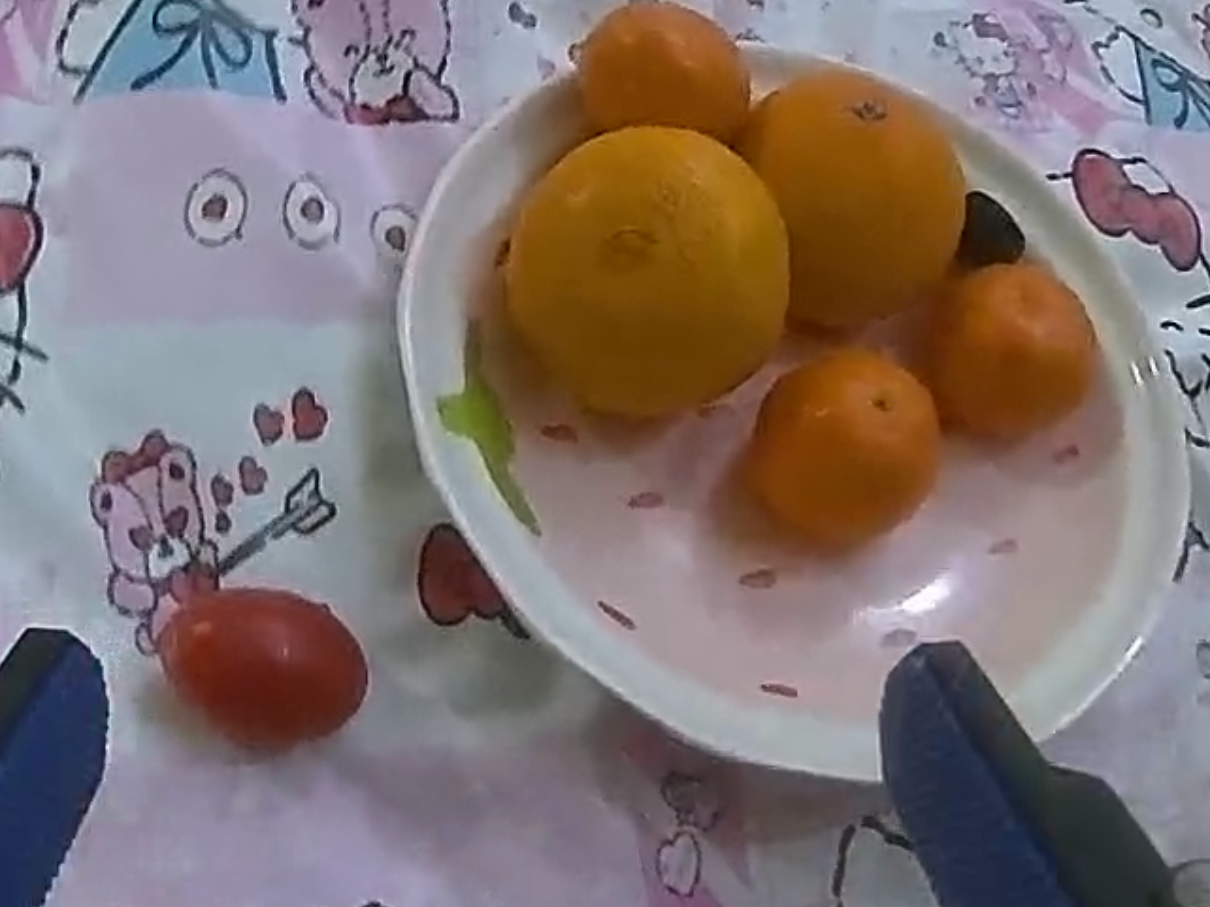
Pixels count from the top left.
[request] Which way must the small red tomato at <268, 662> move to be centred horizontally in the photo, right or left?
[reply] right
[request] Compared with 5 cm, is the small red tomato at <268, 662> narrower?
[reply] Yes.
